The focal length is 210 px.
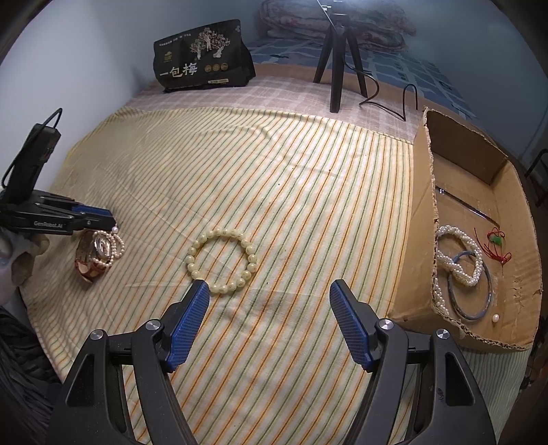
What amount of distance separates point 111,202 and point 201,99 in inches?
10.21

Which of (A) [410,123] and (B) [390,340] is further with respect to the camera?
(A) [410,123]

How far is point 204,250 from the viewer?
0.181 metres

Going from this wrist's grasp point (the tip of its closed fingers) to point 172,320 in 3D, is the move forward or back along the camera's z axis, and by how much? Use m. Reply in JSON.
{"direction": "back", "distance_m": 0.055}

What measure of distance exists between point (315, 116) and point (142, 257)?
0.278 meters

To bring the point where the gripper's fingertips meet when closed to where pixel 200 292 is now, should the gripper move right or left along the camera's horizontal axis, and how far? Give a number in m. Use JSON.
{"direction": "left", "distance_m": 0.036}

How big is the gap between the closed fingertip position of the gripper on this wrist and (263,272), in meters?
0.037

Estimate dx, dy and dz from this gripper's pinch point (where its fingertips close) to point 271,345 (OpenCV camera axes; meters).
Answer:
(0.000, 0.050, 0.008)

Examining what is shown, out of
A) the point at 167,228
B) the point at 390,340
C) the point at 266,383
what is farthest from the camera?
the point at 167,228

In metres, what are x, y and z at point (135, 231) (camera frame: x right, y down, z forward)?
(-0.146, 0.004, 0.198)

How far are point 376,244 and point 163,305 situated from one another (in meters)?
0.194

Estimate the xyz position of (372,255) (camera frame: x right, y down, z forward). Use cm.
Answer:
(8.7, 2.4, 16.3)

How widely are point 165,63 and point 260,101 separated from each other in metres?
0.283

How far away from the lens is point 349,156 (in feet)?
0.732

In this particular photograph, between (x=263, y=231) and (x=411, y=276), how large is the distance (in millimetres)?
127

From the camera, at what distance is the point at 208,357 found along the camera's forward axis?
13.5 centimetres

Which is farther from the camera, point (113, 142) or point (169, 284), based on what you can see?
point (113, 142)

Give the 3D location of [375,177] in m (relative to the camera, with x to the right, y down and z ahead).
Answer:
(0.116, -0.055, 0.205)

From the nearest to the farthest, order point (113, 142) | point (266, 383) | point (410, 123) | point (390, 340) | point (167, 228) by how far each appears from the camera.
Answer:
point (390, 340)
point (266, 383)
point (167, 228)
point (410, 123)
point (113, 142)

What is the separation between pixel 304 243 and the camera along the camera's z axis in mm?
175

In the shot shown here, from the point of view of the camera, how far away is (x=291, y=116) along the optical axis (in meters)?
0.265

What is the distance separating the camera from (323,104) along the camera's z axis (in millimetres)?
296

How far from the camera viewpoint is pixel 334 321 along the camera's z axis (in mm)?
142

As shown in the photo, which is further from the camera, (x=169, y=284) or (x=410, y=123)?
(x=410, y=123)

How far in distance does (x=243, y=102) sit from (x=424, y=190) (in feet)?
1.001

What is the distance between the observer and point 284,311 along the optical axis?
0.491 ft

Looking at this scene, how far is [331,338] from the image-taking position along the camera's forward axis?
0.445ft
